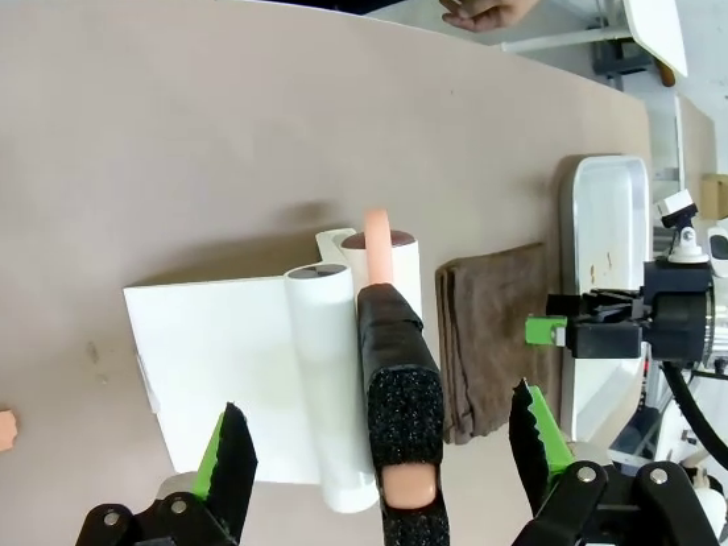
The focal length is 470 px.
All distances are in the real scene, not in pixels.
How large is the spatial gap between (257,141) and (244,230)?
49mm

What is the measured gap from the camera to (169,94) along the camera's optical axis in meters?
0.211

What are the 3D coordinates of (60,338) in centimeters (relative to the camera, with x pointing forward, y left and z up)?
(18.6, 13.9, -2.9)

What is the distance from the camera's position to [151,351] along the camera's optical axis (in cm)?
21.1

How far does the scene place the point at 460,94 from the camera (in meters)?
0.360

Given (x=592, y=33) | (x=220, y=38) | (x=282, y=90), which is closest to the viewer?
(x=220, y=38)

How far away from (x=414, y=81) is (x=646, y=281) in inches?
9.33

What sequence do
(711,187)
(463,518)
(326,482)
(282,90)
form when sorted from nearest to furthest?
(326,482)
(282,90)
(463,518)
(711,187)

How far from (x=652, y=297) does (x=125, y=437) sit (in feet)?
1.227

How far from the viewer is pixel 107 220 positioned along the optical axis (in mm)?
198

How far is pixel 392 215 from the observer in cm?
32.0

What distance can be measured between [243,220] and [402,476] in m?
0.166

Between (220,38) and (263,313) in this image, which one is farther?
(220,38)

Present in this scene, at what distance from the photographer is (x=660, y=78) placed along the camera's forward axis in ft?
10.230

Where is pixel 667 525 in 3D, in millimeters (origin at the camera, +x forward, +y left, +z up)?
(72, -61, -50)

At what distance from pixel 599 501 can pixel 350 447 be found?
0.382 feet

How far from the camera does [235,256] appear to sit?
245mm

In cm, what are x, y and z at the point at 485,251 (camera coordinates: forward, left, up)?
(40.1, -10.5, 1.9)

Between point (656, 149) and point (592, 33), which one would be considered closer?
point (592, 33)

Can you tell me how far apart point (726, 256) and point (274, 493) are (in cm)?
39.2

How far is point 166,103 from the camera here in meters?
0.211

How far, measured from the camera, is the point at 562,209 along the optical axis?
1.610ft

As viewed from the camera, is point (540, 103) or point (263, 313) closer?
point (263, 313)
